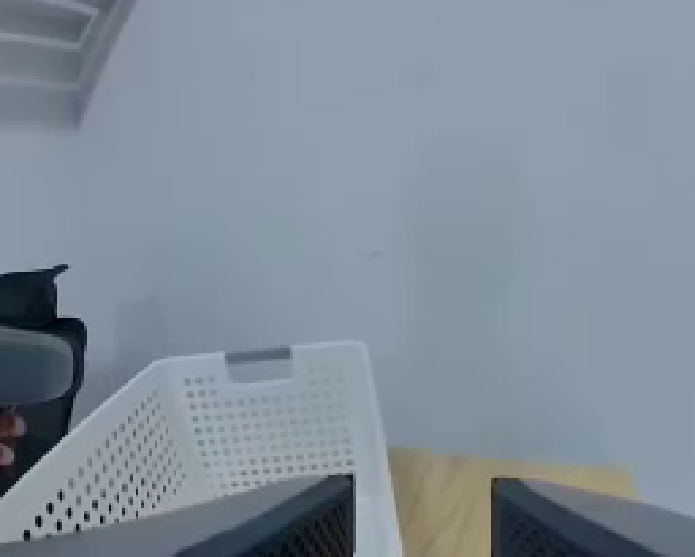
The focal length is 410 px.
<question>Where along the depth axis is the white basket at (218, 433), counting from the camera?</question>
<answer>503mm</answer>
<question>When you look at this photo, can you tell me which of the two, the surface at (131, 9) or the surface at (50, 218), is positioned farther away from the camera that took it?</question>
<answer>The surface at (50, 218)</answer>
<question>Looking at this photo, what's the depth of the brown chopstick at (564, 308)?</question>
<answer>Not in the image</answer>
